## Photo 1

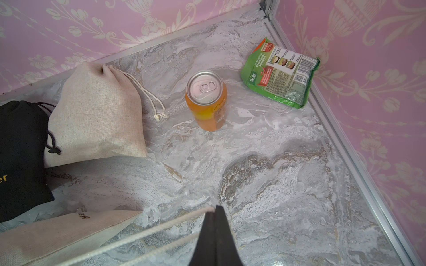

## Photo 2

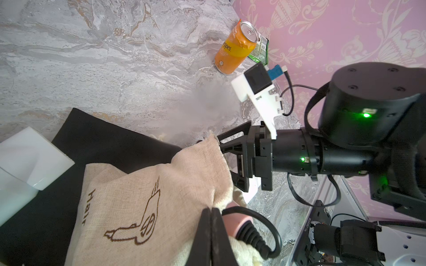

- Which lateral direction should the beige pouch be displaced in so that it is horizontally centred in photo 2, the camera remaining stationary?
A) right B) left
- A
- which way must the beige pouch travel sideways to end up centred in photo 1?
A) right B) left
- A
